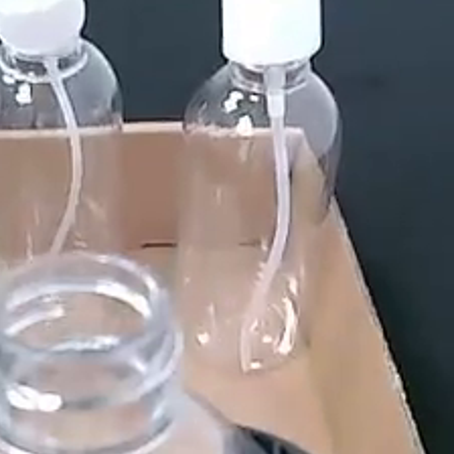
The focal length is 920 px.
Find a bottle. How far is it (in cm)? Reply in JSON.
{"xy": [258, 169], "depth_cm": 23.8}
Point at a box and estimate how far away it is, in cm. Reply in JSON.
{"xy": [335, 398], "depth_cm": 26.0}
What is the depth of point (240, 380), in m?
0.279
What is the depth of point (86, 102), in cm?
24.3
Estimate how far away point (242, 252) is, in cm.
25.9
